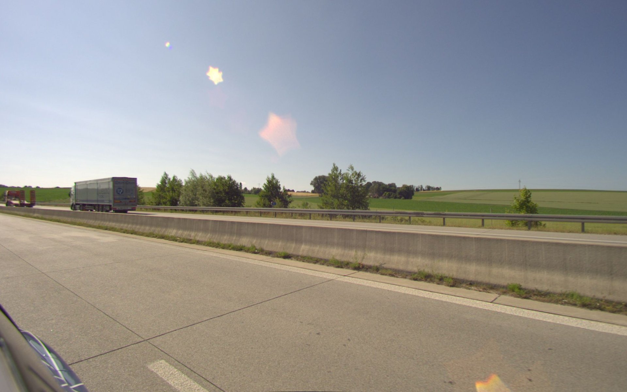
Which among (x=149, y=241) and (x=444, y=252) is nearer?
(x=444, y=252)

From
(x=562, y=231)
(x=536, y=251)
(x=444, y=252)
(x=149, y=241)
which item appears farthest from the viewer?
(x=562, y=231)

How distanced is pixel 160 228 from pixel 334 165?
18864 mm

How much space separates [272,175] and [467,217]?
2371cm

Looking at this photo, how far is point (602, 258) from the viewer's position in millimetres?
4552

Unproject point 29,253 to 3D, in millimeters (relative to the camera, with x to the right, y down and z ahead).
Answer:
(-7979, 1638, 9321)

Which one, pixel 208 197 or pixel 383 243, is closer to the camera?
pixel 383 243

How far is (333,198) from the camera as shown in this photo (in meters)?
28.8

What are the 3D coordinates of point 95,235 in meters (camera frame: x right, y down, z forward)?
(-9.44, 1.74, 14.43)

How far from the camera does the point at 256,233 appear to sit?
9391 millimetres

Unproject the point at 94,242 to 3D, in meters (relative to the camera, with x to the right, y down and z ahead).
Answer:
(-7.80, 1.69, 11.86)

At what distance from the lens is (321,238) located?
25.6 ft

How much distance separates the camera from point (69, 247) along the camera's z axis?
10525mm

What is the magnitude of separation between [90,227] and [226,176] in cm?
2250

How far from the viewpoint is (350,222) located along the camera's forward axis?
71.8 ft

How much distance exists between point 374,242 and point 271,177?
30918 millimetres

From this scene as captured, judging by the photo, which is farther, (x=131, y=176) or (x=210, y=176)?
(x=210, y=176)

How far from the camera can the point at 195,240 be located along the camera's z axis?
36.7 feet

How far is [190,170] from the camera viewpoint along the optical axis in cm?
4385

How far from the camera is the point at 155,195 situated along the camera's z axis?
51.1 metres

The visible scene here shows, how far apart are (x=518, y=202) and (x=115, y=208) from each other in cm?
3740

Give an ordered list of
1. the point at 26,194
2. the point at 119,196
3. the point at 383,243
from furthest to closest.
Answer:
the point at 26,194 → the point at 119,196 → the point at 383,243

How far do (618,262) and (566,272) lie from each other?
591 millimetres
